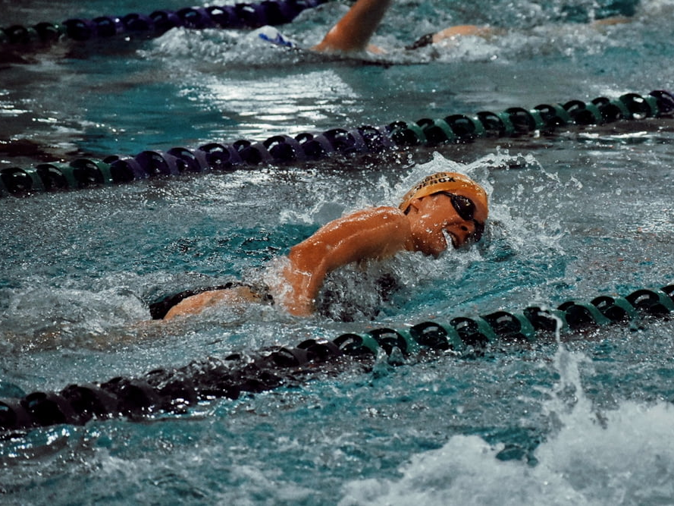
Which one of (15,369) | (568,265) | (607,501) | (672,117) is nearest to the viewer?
(607,501)

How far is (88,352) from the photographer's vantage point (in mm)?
5659

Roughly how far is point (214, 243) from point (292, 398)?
2500 millimetres

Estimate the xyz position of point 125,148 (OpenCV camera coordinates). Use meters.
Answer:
(-1.11, -0.55, 10.14)

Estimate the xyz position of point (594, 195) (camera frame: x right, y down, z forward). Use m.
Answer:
(1.17, -0.26, 8.83)

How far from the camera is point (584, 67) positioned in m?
13.8

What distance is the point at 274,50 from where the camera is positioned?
14.0 meters

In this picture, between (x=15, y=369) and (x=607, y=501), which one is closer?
(x=607, y=501)

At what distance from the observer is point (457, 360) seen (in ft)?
18.9

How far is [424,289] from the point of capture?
261 inches

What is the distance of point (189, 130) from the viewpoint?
10823 millimetres

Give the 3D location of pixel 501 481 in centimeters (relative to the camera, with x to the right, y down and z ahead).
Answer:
(39, 54, 460)

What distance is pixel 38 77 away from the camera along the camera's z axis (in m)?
12.6

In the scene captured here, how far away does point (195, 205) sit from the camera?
8588 millimetres

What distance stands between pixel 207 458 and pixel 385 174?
195 inches

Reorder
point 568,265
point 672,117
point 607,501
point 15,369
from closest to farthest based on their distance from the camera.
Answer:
point 607,501 → point 15,369 → point 568,265 → point 672,117

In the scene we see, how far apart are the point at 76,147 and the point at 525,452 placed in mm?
5601

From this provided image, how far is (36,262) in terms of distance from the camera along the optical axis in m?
7.16

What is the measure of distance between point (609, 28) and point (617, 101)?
4.11 meters

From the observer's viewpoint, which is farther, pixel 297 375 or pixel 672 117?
pixel 672 117

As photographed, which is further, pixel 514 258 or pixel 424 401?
pixel 514 258

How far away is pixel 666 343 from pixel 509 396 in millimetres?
882

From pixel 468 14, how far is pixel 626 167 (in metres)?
7.54
